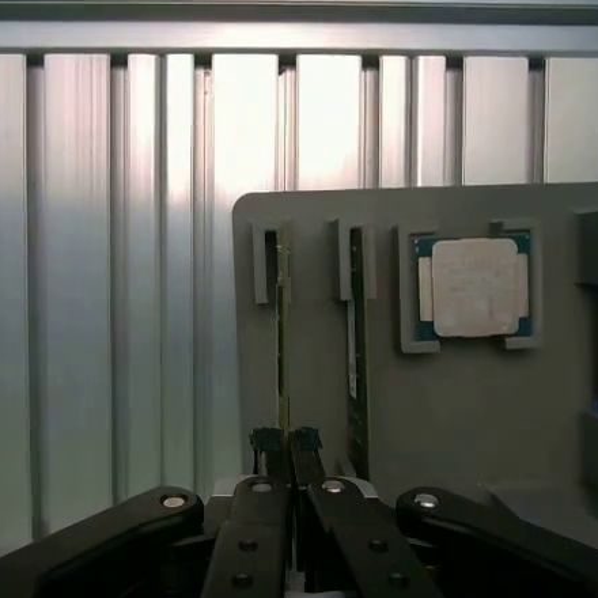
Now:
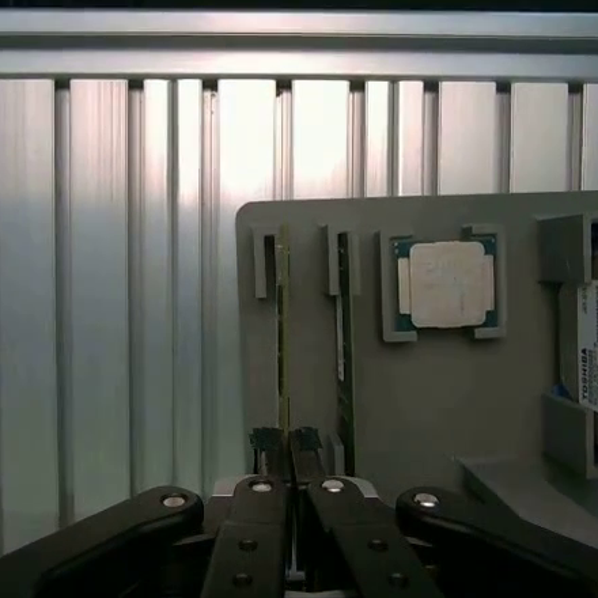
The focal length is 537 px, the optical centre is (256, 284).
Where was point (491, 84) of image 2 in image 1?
[523, 60]
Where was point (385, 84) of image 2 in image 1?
[402, 61]
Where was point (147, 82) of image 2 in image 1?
[132, 57]
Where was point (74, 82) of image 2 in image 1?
[48, 57]
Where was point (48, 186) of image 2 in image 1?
[19, 176]
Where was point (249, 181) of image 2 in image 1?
[248, 171]
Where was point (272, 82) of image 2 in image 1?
[274, 57]
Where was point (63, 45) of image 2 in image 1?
[36, 15]
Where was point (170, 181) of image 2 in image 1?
[158, 170]
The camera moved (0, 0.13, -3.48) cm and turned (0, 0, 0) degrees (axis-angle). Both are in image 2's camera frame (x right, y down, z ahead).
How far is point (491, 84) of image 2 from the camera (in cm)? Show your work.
Same point in image 1: (523, 60)
Lens distortion: small
With the camera's turn undone = (523, 60) rotated by (0, 0, 0) degrees = (523, 60)
Parallax in x = 523 - 491 = 32 px
Pixels from centre = 523 - 256 = 267 px
Depth = (focal length · move right - pixels from centre · move ahead) / parallax = (537 · 0 - 267 · (-3.48)) / 32 = (0 - (-929.16)) / 32 = 929.16 / 32 = 29.0 cm
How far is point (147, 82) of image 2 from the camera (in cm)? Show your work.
Same point in image 1: (132, 57)
Lens distortion: small
With the camera's turn undone = (132, 57) rotated by (0, 0, 0) degrees = (132, 57)
Parallax in y = 57 - 82 = -25 px
Pixels from centre = 57 - 284 = -227 px
Depth = (focal length · move down - pixels from centre · move ahead) / parallax = (537 · 0.13 - (-227) · (-3.48)) / (-25) = (69.81 - 789.96) / (-25) = -720.15 / (-25) = 28.8 cm
